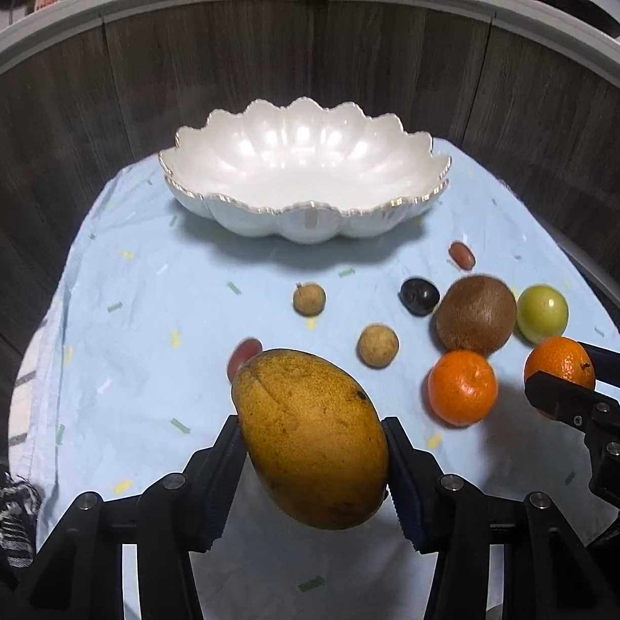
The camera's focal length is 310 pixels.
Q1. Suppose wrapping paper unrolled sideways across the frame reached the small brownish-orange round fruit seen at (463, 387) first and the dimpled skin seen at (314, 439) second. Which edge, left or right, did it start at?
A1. right

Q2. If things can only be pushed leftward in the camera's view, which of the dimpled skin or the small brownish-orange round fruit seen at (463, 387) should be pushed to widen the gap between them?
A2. the dimpled skin

